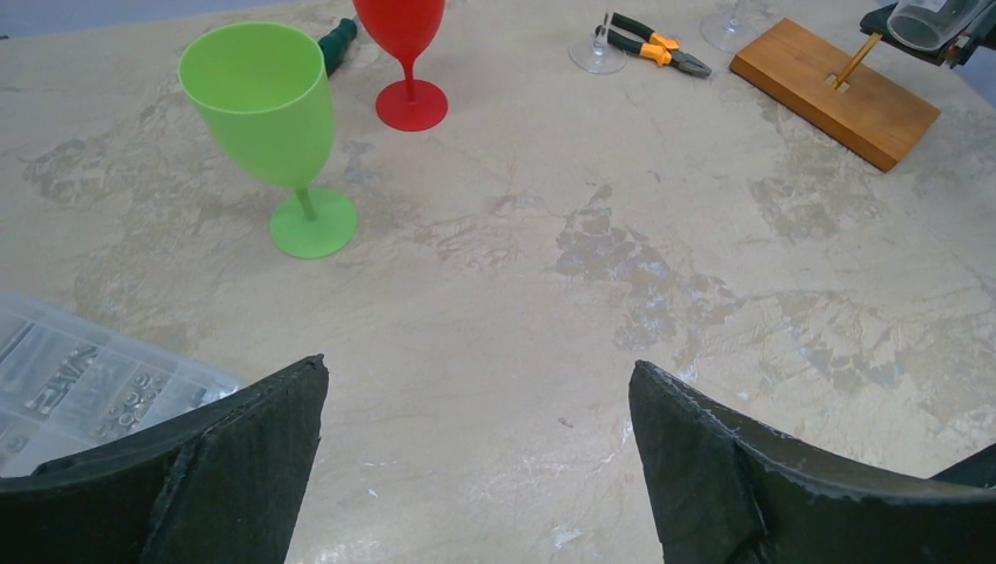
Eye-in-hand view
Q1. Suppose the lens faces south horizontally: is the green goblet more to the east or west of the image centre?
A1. east

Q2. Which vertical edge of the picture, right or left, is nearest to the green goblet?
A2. left

